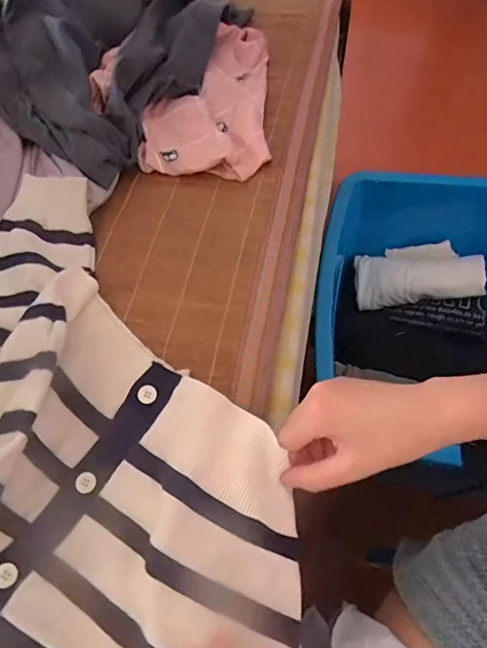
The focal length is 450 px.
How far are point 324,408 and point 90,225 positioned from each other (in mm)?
328

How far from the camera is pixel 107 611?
12.46 inches

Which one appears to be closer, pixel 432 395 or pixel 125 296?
pixel 432 395

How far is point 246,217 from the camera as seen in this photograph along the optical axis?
0.491 metres

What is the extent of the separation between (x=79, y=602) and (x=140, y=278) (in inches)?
11.08

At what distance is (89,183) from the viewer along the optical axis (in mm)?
499

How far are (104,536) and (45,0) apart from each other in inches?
23.21

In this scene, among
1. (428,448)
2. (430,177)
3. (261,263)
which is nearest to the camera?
(428,448)

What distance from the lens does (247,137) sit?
53.8 cm

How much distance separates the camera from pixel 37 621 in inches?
12.08

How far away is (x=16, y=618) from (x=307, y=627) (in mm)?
544

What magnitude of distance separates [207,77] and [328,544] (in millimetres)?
735

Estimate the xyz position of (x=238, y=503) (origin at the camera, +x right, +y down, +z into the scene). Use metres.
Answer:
(-0.004, 0.134, 0.344)

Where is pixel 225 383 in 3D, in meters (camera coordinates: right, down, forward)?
(-0.017, 0.053, 0.404)

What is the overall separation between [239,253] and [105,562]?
0.297 metres

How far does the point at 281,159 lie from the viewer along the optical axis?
53.3cm

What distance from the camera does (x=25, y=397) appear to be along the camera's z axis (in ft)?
1.158

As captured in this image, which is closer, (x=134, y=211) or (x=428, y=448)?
(x=428, y=448)

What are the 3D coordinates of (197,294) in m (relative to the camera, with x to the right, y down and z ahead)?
(-0.046, -0.031, 0.453)

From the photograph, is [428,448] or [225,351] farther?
[225,351]

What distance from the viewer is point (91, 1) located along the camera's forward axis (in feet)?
1.776

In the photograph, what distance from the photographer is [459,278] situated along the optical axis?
71.6 centimetres

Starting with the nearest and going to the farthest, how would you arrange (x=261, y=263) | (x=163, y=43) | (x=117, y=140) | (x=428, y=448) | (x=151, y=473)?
1. (x=428, y=448)
2. (x=151, y=473)
3. (x=261, y=263)
4. (x=117, y=140)
5. (x=163, y=43)
